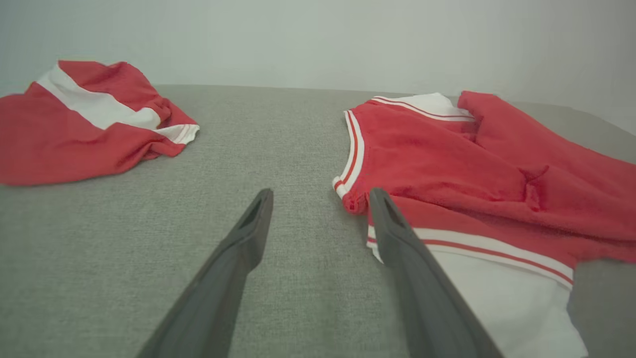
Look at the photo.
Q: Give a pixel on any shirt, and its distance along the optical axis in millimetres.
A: (437, 149), 248 mm
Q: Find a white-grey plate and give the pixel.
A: Not in this picture
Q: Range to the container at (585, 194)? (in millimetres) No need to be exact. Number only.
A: Not visible
